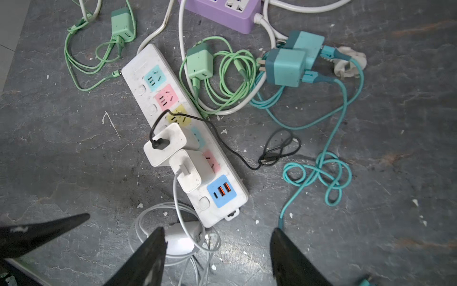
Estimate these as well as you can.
To get the white power strip more centred, should the arm rotate the camera a bit left?
Yes
Leaving out the nearer of the white power strip and the plug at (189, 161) to the camera, is the plug the one left?
No
To grab the white power strip, should the gripper move toward the right or left side of the image?
Left
Cropping slivers off the image's lower edge, which object is lost sooner, the bulky white adapter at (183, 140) or the white power strip?
The bulky white adapter
